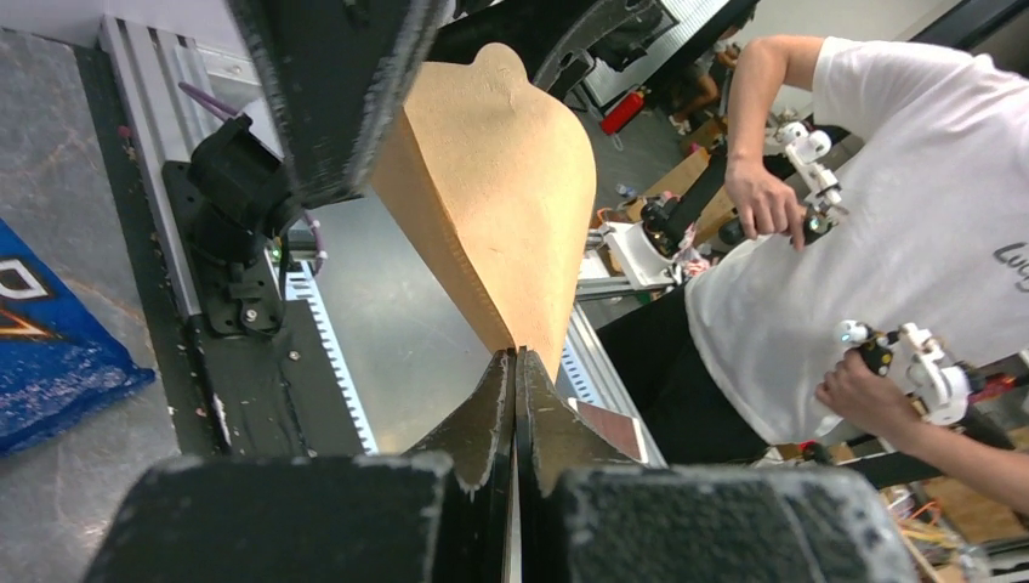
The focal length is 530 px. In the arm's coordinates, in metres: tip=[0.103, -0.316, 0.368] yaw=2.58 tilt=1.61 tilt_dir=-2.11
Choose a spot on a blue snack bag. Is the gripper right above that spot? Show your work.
Blue snack bag: at (69, 371)
Spot straight below the gripper: below the image
Offset right in the image ≈ -0.143 m
Offset up in the image ≈ 0.111 m
Image right, in the arm's axes = (cos(yaw), sin(yaw)) = (cos(2.58), sin(2.58)) = (-0.846, 0.533)
Image up, in the arm's axes = (-sin(yaw), cos(yaw)) = (-0.533, -0.846)
Move = offset right × image right + offset up × image up = -0.143 × (-0.846, 0.533) + 0.111 × (-0.533, -0.846) = (0.062, -0.170) m
Target = tip + move = (0.103, -0.316) + (0.062, -0.170) = (0.165, -0.486) m
Distance to move = √(0.062² + (-0.170)²) = 0.181 m
Lined up (within 0.02 m)? 0.181 ≥ 0.02, so no
